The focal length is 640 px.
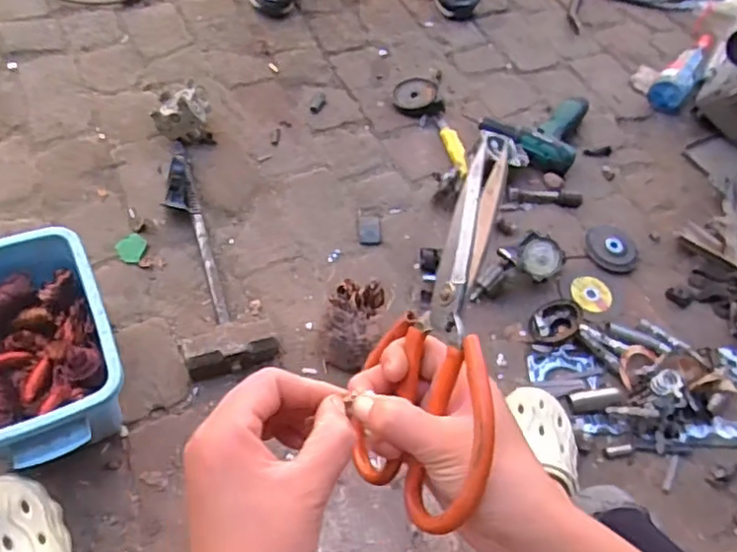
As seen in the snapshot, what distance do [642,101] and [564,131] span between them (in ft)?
0.687

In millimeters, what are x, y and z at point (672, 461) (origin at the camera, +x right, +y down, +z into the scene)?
(405, 249, 885)

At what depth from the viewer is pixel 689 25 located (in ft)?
4.303

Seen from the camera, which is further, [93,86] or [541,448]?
[93,86]

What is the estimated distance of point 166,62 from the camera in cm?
116.5

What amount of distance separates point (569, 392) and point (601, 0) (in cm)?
86.4

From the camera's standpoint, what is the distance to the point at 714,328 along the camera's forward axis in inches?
38.84

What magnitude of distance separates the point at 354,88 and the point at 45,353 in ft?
2.326

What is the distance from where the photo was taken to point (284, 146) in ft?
3.618

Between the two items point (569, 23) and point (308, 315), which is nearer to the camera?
point (308, 315)

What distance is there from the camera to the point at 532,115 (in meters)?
1.185

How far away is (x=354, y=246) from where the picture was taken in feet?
3.341

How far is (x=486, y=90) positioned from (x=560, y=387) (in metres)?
0.581

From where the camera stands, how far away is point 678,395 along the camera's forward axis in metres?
0.886

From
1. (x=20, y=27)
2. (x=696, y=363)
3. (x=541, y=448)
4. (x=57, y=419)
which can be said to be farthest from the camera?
(x=20, y=27)

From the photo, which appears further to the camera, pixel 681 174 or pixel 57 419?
pixel 681 174

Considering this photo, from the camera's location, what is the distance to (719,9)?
4.325ft

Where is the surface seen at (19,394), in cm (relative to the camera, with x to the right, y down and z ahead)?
(-41.5, 14.1, 74.1)

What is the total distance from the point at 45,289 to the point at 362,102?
64.1 centimetres

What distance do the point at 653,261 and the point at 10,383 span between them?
933 mm

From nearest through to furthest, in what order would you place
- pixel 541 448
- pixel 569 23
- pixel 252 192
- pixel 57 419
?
pixel 57 419, pixel 541 448, pixel 252 192, pixel 569 23

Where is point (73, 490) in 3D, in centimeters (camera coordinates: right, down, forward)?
(-36.8, 26.7, 78.1)

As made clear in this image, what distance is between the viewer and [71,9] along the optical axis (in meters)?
1.213
